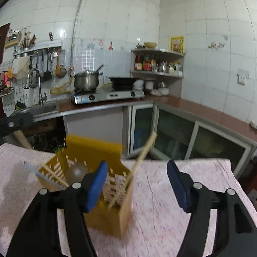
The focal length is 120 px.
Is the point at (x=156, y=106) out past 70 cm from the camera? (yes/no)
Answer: yes
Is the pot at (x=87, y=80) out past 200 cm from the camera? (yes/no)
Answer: no
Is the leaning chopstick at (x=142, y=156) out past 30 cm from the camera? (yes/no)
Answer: no
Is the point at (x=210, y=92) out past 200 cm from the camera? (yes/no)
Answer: no
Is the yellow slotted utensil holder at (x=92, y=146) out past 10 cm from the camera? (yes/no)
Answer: yes
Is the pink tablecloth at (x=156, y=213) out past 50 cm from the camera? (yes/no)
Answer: no
